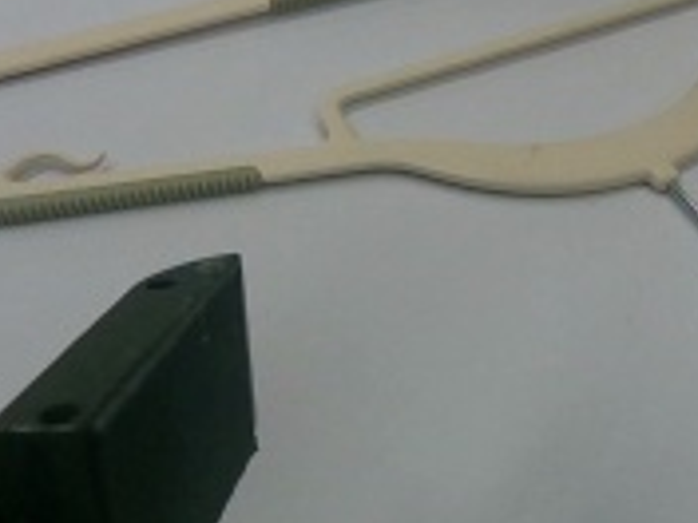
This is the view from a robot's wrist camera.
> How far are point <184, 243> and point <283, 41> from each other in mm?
86
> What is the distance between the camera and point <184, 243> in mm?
229
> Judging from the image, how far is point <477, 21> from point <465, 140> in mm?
58
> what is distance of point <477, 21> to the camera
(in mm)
280
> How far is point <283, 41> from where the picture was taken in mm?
281
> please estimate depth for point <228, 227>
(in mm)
232
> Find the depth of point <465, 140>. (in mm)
244
